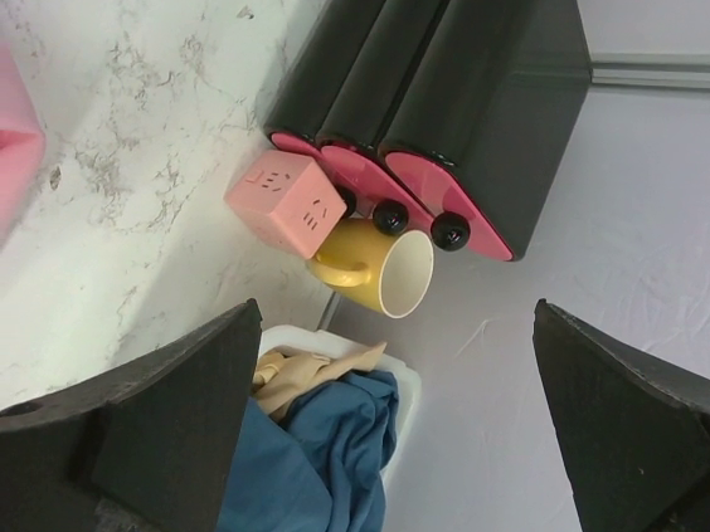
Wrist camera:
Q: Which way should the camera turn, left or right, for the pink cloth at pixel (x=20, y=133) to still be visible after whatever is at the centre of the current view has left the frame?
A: left
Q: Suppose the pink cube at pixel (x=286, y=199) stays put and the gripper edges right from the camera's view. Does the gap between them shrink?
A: no
